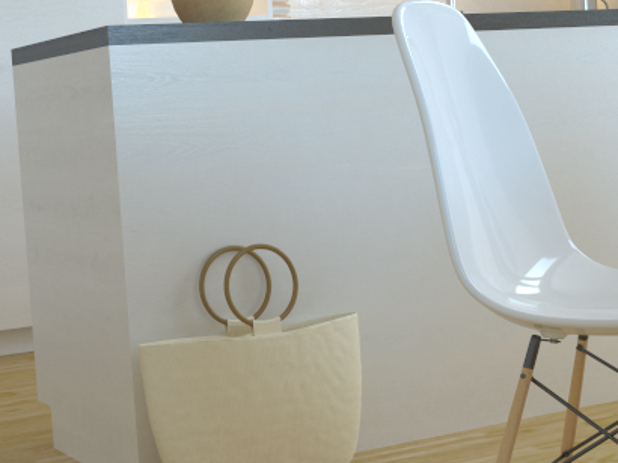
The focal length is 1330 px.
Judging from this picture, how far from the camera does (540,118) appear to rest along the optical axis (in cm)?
319

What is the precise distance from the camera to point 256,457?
2671 mm

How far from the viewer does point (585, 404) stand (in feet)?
10.8

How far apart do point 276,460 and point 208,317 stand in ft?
1.06

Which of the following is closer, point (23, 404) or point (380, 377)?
point (380, 377)

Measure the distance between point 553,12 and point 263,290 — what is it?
3.27ft

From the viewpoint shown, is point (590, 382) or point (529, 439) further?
point (590, 382)

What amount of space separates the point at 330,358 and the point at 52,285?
2.32ft

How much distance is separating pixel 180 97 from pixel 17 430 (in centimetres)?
111

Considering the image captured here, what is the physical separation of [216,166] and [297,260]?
0.28 m

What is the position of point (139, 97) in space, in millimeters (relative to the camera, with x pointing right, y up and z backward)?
(-341, 270, -2658)

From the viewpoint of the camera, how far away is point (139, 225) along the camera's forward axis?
267 cm

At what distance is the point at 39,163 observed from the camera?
3029mm

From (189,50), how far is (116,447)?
84 cm

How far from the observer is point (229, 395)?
104 inches

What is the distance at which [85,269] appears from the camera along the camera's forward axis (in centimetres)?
285

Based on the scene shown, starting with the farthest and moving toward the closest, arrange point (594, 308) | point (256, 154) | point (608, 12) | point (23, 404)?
1. point (23, 404)
2. point (608, 12)
3. point (256, 154)
4. point (594, 308)

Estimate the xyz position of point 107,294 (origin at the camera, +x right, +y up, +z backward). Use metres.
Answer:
(-0.42, -0.13, -2.75)

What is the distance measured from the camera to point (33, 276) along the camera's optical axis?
314cm

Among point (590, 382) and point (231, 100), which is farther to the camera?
point (590, 382)

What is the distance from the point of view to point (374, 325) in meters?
2.97

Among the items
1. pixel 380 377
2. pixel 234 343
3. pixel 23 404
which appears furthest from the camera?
pixel 23 404

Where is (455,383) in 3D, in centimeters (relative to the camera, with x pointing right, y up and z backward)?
(33, -35, -310)
